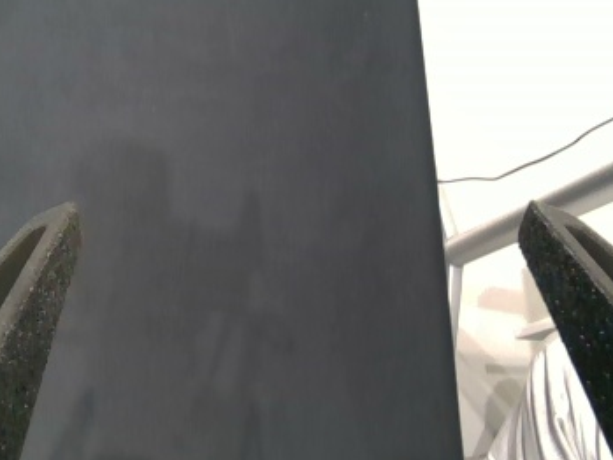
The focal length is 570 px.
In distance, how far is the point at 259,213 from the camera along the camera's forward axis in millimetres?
405

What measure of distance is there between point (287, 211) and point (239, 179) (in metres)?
0.041

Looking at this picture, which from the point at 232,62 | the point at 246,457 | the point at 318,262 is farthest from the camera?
the point at 232,62

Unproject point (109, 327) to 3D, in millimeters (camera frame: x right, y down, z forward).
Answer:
(-123, 61, 345)

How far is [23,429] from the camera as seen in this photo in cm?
9.0

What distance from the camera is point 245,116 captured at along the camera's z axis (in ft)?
1.396

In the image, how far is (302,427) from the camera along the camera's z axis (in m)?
0.368

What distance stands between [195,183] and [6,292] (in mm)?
305

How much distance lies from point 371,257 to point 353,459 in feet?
0.462

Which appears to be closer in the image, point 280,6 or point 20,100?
point 20,100

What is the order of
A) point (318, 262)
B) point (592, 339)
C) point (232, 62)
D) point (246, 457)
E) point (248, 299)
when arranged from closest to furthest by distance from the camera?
point (592, 339)
point (246, 457)
point (248, 299)
point (318, 262)
point (232, 62)

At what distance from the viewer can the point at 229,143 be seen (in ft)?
1.358

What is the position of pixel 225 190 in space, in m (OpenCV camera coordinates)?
(-0.058, -0.028, 0.401)

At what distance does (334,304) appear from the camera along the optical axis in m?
0.403

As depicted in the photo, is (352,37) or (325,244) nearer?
(325,244)

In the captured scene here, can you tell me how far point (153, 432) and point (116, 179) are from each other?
166 mm

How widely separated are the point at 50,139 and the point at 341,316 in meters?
0.233

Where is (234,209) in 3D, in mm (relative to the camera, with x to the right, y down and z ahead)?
(-51, -14, 400)

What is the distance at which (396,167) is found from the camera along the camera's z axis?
45.8cm

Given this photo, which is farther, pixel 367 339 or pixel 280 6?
pixel 280 6

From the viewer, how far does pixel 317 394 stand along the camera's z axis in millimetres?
379

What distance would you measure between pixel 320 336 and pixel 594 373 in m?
0.296

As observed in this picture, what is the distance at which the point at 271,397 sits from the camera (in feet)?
1.204
